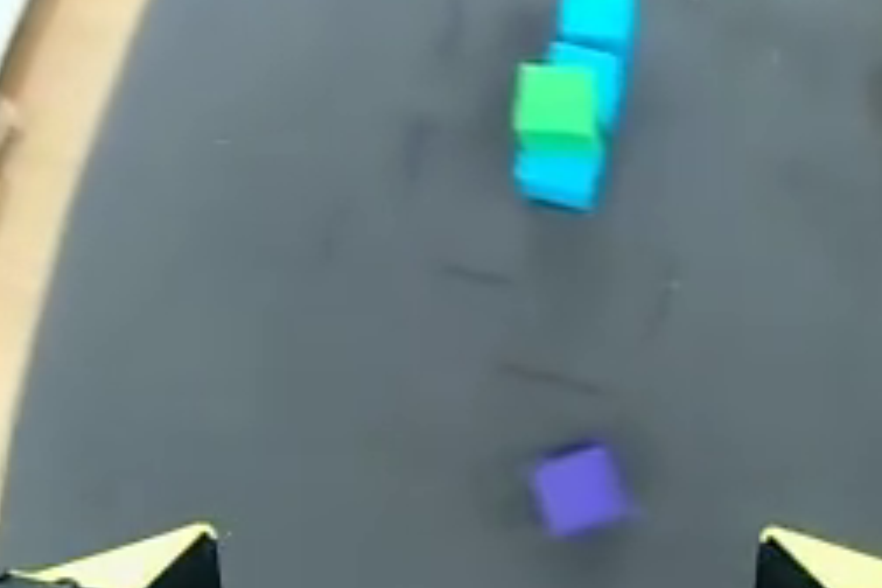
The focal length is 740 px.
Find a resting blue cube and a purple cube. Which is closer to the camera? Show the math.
Resting blue cube: pixel (586, 54), depth: about 32.0 cm
Purple cube: pixel (579, 484), depth: about 28.9 cm
Depths: 28.9 < 32.0
Closer to the camera: purple cube
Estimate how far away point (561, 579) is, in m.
0.310
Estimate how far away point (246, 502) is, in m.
0.345
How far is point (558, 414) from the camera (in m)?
0.324
